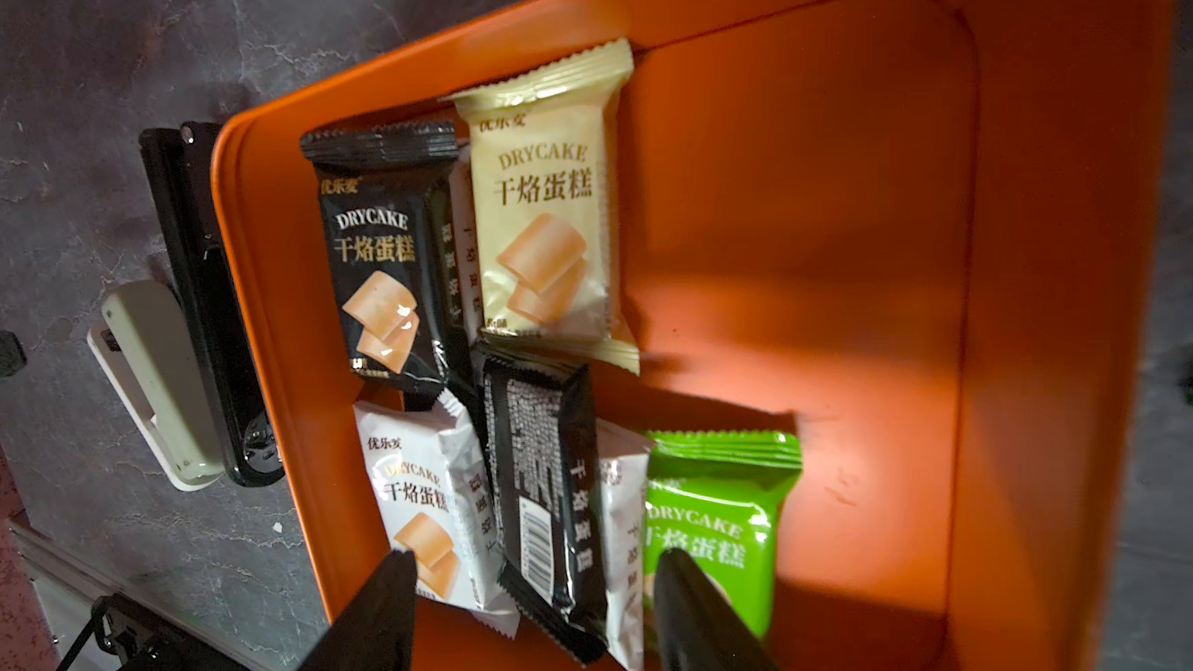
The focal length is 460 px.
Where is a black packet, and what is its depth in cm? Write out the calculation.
Position in the image: (535, 392)
Edges: (535, 357), (558, 642)
Span in pixels = √((558 − 535)² + (642 − 357)²) = 286 px
Real span ≈ 8.4 cm
Depth = focal length × real span / span in pixels = 460 × 8.4 / 286 = 13.5 cm
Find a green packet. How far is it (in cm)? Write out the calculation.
Position in the image: (723, 478)
Edges: (646, 533), (775, 534)
Span in pixels = √((775 − 646)² + (534 − 533)²) = 129 px
Real span ≈ 3.6 cm
Depth = focal length × real span / span in pixels = 460 × 3.6 / 129 = 12.8 cm
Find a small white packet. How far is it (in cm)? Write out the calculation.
Position in the image: (622, 447)
Edges: (625, 429), (625, 667)
Span in pixels = 667 − 429 = 238 px
Real span ≈ 6.8 cm
Depth = focal length × real span / span in pixels = 460 × 6.8 / 238 = 13.1 cm
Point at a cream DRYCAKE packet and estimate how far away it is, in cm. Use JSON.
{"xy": [540, 118], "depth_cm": 12.9}
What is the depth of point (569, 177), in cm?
12.9
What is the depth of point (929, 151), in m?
0.11
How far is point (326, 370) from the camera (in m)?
0.16
